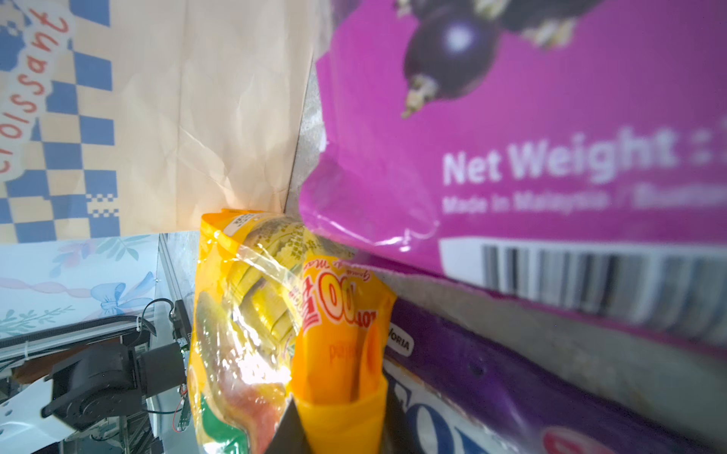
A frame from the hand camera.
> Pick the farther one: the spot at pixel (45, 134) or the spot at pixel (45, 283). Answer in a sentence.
Between the spot at pixel (45, 134) and the spot at pixel (45, 283), the one lying at greater depth is the spot at pixel (45, 283).
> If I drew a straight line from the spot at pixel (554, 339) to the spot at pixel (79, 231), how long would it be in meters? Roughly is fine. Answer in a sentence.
The estimated distance from the spot at pixel (79, 231) to the spot at pixel (554, 339) is 0.18 m.
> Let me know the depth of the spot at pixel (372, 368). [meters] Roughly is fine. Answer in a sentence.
The camera is separated from the spot at pixel (372, 368) by 0.07 m.
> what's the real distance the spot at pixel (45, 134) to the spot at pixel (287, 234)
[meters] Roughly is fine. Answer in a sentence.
The straight-line distance between the spot at pixel (45, 134) and the spot at pixel (287, 234) is 0.09 m.
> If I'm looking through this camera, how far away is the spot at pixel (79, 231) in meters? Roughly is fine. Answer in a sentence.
The range from the camera to the spot at pixel (79, 231) is 0.10 m.
